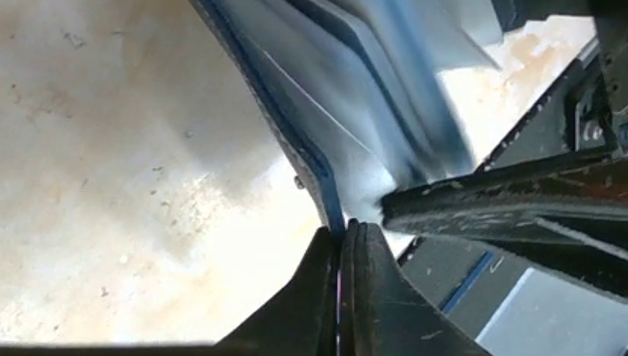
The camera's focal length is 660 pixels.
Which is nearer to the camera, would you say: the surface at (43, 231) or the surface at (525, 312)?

The surface at (43, 231)

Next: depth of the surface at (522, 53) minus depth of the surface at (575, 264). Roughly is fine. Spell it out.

Fifteen centimetres

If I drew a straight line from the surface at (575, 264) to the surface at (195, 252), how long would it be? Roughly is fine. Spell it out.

Twelve centimetres

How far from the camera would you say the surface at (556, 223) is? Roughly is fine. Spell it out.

Sixteen centimetres

